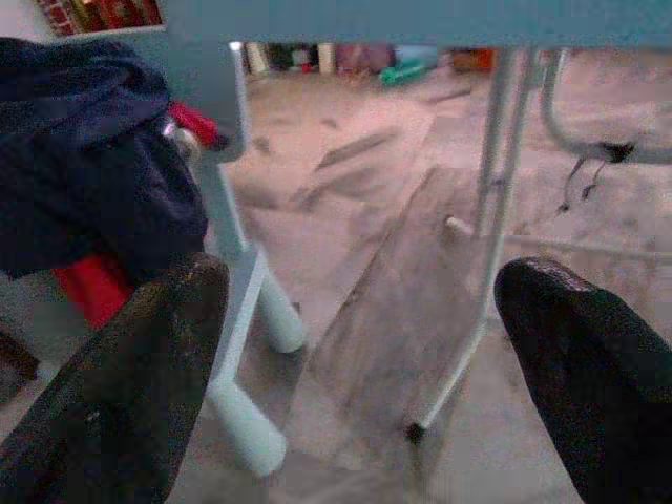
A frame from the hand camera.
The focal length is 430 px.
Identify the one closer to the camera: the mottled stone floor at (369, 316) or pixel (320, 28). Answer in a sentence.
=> It's pixel (320, 28).
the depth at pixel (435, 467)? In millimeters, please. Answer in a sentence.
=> The camera is 733 mm from pixel (435, 467).
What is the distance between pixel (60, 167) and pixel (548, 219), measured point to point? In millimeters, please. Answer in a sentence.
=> It comes to 1106 mm.
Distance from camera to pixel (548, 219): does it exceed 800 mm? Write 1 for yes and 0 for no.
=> 1
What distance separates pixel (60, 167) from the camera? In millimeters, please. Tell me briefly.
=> 335 mm.
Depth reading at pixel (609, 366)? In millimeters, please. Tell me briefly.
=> Looks like 62 mm.
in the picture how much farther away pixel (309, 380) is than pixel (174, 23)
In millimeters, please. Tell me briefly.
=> Approximately 628 mm.
